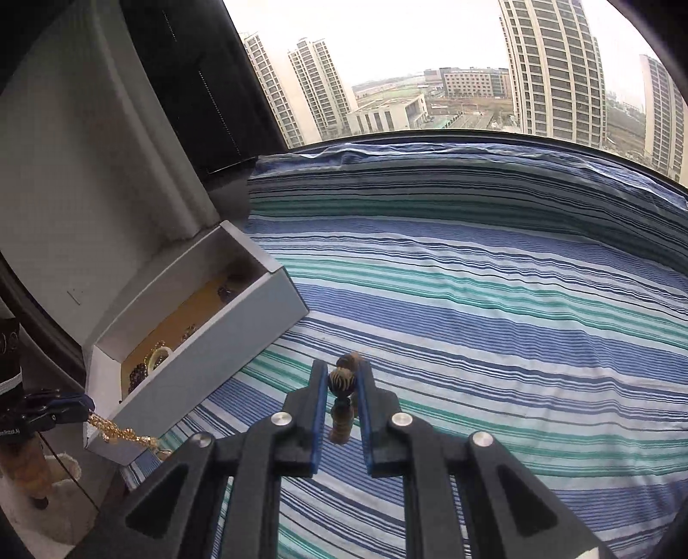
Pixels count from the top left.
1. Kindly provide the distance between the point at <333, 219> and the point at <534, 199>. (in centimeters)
Close to 43.6 centimeters.
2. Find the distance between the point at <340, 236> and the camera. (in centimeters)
53.5 centimeters or so.
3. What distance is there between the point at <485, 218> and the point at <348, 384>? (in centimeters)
About 45.6 centimeters apart.
